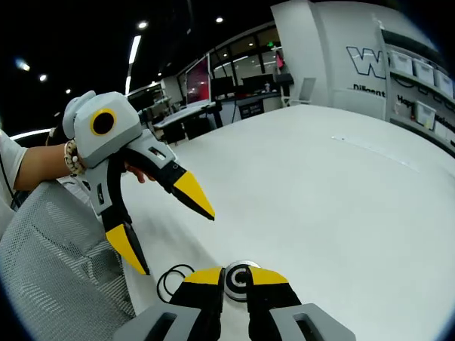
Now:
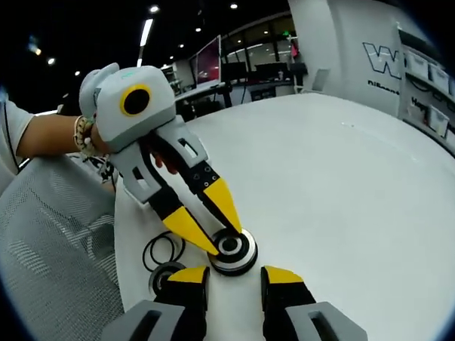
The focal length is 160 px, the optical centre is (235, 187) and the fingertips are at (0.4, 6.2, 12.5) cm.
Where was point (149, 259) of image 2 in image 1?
[162, 291]
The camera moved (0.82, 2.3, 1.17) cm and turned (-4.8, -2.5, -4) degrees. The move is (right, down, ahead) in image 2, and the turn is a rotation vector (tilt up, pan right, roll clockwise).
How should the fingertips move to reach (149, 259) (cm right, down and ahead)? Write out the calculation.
In image 1: (162, 291)
Lens distortion: too large to triangulate
Depth by eye: about 14.3 cm
Right of the camera: about -9.4 cm
Down from the camera: about 7.8 cm
From the fingertips = (right, down, depth) - fingertips = (-9.4, 7.8, 14.3) - (0.4, 6.2, 12.5) = (-9.8, 1.6, 1.8) cm
Would closing now pinch that exact spot? no
